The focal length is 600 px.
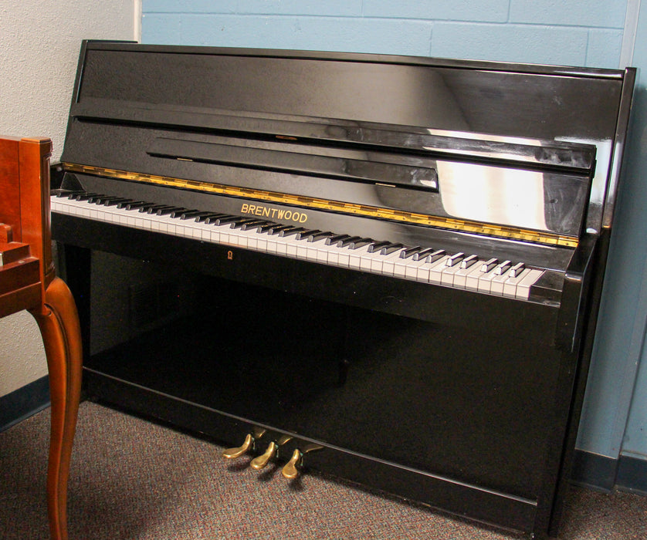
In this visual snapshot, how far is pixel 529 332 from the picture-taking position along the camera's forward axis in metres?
1.13

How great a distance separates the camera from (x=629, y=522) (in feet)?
5.27

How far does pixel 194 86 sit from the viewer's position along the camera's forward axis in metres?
1.75

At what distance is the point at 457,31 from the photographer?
67.9 inches

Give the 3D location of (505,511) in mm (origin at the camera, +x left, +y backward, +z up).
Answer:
(-452, -1505, -600)

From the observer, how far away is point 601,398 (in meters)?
1.72

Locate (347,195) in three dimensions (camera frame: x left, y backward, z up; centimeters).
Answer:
(-6, -149, 18)

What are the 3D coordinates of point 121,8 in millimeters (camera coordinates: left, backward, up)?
(695, -2082, 902)

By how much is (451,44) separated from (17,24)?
1.24 metres

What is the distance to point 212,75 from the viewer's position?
1.74 meters

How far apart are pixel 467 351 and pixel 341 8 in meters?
1.10

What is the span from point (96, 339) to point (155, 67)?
0.89m

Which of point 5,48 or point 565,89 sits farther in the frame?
point 5,48

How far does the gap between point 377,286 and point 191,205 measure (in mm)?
638

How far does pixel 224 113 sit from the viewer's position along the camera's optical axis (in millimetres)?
1650

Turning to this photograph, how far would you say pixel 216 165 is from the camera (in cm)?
164

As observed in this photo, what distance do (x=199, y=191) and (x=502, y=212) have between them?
0.79m

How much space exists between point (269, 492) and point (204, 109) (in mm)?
1069

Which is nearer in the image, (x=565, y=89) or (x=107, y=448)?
(x=565, y=89)

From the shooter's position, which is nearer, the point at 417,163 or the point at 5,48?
the point at 417,163

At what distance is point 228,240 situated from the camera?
1380 millimetres
